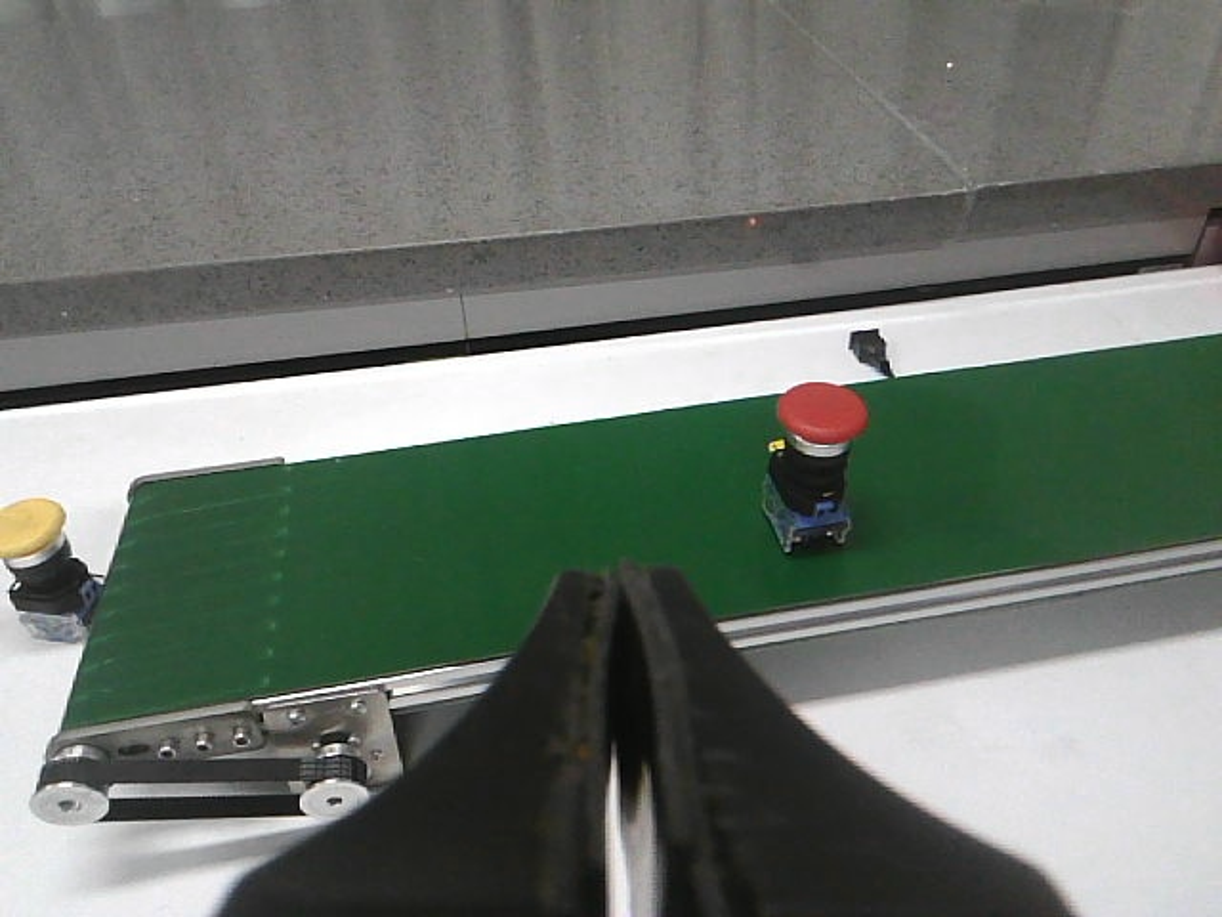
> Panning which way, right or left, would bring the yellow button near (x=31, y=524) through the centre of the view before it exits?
left
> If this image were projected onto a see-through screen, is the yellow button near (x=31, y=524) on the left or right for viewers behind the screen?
right
